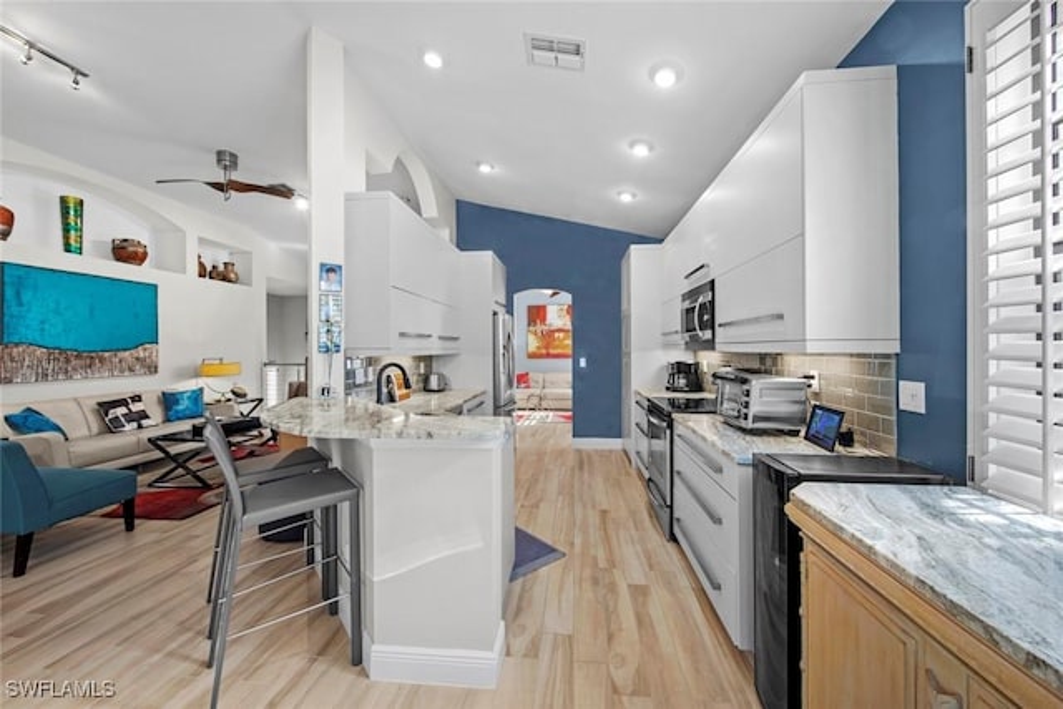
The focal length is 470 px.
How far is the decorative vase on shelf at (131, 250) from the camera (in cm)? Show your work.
Opposite edges: (111, 252), (148, 252)
Real size ≈ 39.9 cm
Size in the image = 148 - 111 = 37 px
Distance from the camera = focal length · real size / size in the image = 470 · 39.9 / 37 = 506.8 cm
